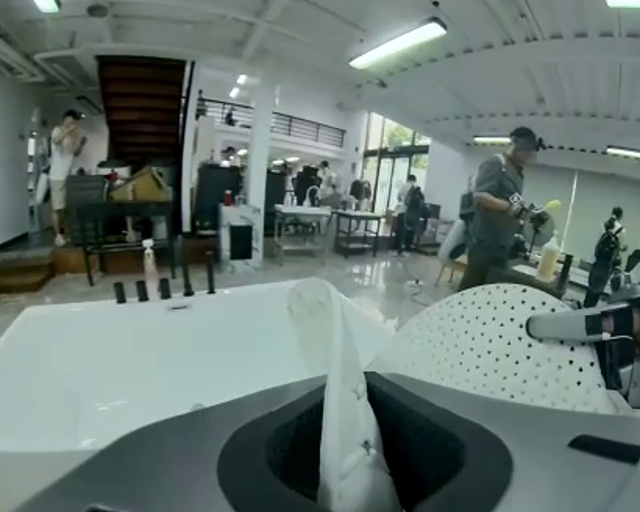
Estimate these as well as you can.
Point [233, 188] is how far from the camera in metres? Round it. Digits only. 3.3
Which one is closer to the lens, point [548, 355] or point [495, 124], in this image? point [548, 355]
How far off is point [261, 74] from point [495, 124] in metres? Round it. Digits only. 4.2
